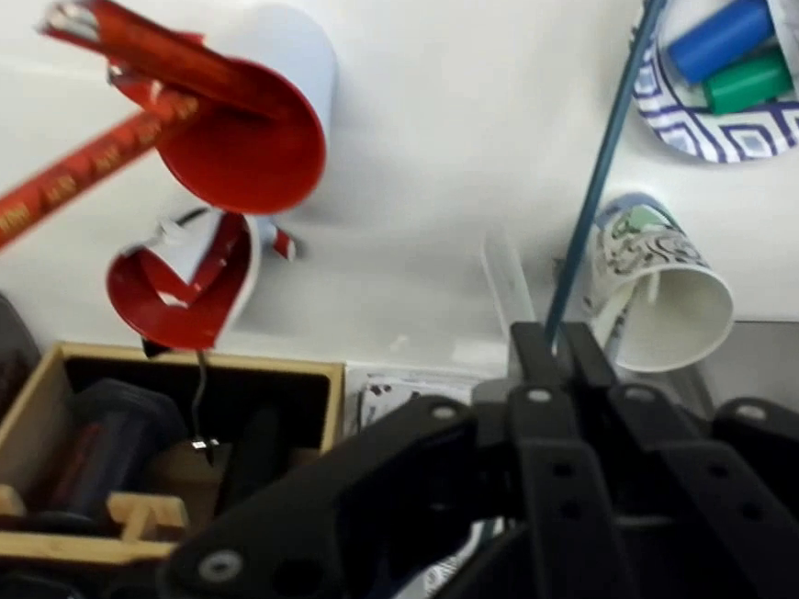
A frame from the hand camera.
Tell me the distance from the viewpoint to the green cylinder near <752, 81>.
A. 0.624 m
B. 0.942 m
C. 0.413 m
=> C
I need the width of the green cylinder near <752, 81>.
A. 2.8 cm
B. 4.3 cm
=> A
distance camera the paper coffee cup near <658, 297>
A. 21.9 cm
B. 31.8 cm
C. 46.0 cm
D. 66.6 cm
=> C
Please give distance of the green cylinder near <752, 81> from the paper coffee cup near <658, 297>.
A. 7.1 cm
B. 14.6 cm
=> B
